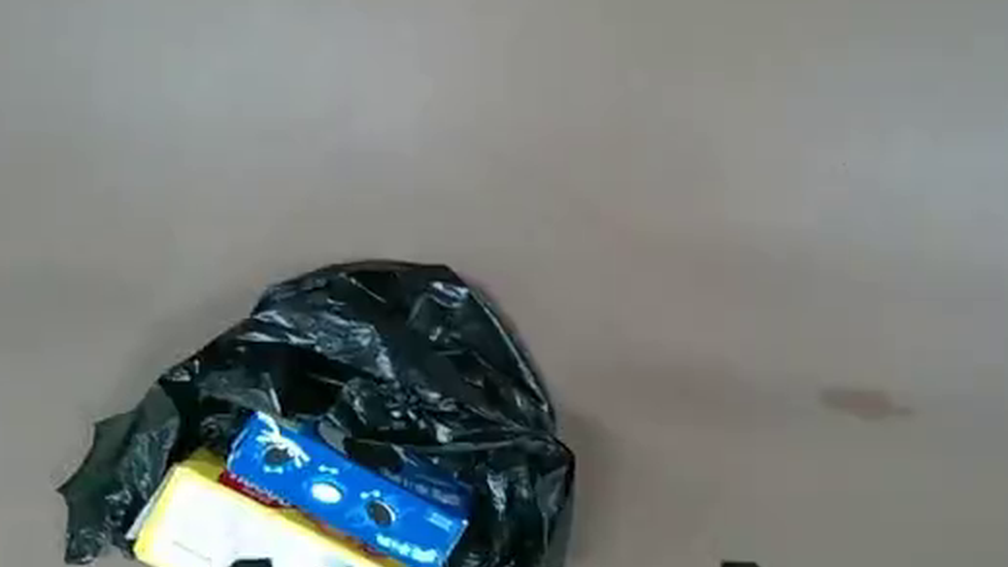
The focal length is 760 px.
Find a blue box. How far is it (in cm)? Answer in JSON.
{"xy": [410, 511], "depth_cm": 55.9}
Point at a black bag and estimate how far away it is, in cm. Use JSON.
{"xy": [393, 352], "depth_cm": 49.3}
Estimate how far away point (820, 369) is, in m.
0.60
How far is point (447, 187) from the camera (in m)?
0.56
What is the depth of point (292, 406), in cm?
49.1
